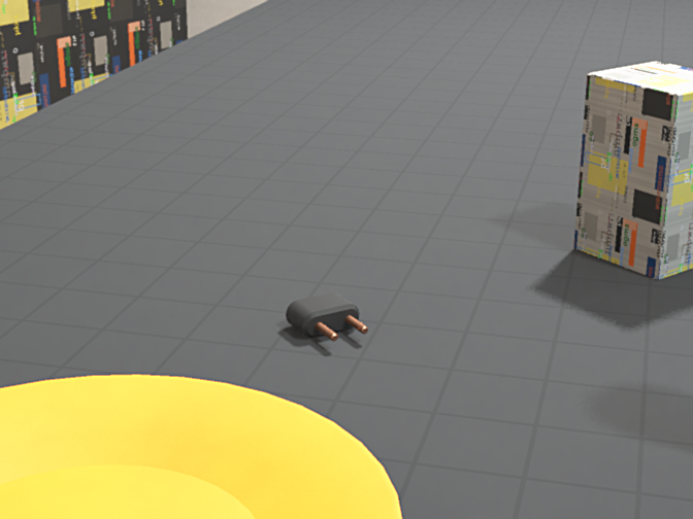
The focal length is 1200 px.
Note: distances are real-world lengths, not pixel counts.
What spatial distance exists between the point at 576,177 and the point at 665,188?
227mm

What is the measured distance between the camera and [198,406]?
553 millimetres

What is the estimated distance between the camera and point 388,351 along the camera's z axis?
0.65m

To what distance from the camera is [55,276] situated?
74.8 centimetres

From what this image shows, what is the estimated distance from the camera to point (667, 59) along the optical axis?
4.575ft

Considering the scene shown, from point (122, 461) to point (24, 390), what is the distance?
64 mm

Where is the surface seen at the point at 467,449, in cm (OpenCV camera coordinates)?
(5.6, 8.7, 55.1)

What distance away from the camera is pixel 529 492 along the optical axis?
0.52 m

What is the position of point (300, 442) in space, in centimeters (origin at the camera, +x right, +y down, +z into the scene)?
(-2.0, 7.9, 52.3)

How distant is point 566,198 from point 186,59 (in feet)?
2.02

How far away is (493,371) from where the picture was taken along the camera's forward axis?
2.056ft

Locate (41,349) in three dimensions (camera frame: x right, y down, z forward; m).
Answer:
(-0.164, 0.048, 0.649)

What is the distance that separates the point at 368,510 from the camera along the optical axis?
1.541ft

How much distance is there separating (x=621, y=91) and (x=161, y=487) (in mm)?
390

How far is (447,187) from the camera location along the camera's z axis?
92.4 centimetres

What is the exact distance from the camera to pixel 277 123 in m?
1.11
